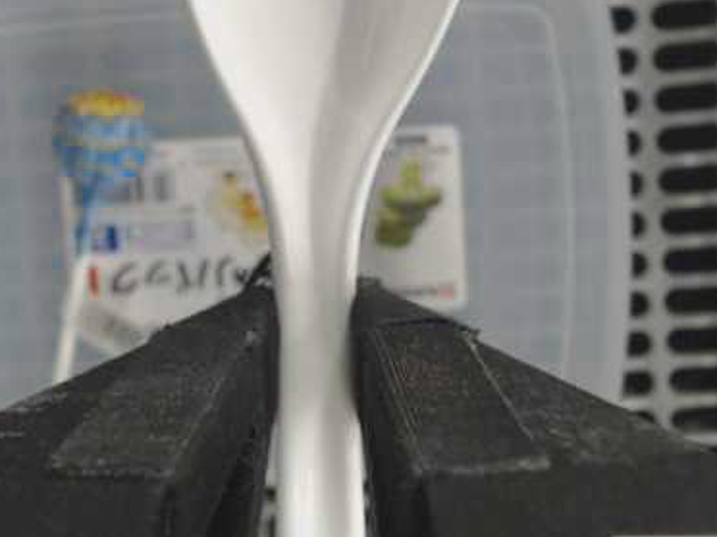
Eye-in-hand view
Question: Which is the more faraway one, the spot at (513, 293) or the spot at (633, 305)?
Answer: spot at (633, 305)

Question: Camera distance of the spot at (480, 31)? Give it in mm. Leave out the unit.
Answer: 355

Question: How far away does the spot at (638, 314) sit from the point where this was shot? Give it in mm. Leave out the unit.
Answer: 451

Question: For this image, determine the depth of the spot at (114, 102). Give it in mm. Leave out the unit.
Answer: 332

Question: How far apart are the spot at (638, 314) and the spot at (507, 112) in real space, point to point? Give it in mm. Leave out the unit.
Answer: 127

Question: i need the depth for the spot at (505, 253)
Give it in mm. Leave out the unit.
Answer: 361

